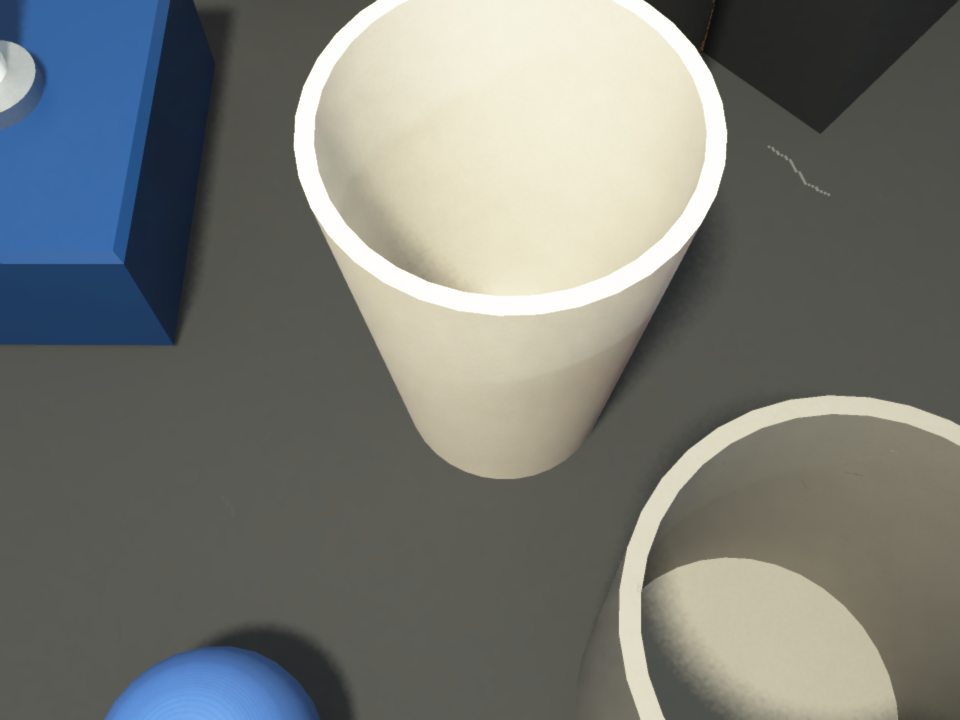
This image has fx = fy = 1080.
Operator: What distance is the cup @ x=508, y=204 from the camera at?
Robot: Around 22.9 centimetres
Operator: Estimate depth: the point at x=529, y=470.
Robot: Around 24.2 centimetres
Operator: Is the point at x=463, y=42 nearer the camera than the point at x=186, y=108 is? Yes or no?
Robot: Yes
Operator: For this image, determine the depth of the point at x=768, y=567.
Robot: Around 23.3 centimetres
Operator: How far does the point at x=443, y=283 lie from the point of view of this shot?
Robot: Around 24.6 centimetres
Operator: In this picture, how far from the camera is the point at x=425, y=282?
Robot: Around 15.4 centimetres
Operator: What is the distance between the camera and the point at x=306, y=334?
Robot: Around 26.3 centimetres
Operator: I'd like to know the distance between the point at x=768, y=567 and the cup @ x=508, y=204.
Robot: Around 9.7 centimetres
